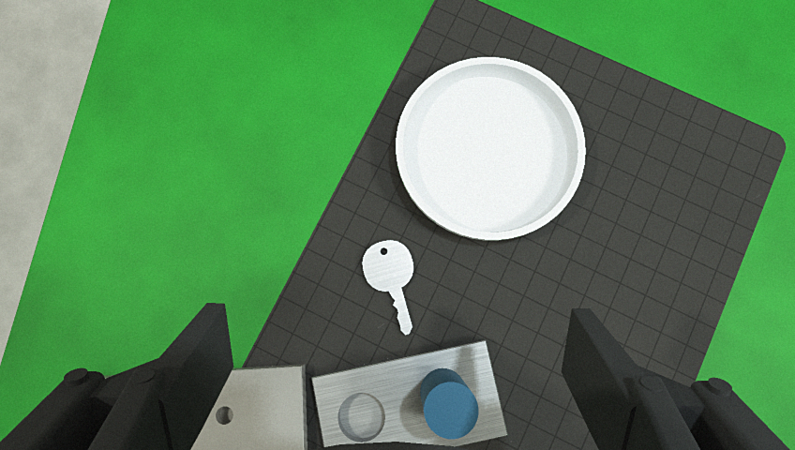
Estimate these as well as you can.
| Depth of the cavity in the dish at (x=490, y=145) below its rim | 12 mm |
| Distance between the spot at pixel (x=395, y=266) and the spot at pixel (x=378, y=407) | 71 mm |
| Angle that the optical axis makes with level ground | 81 deg |
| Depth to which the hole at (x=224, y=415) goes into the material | 7 mm |
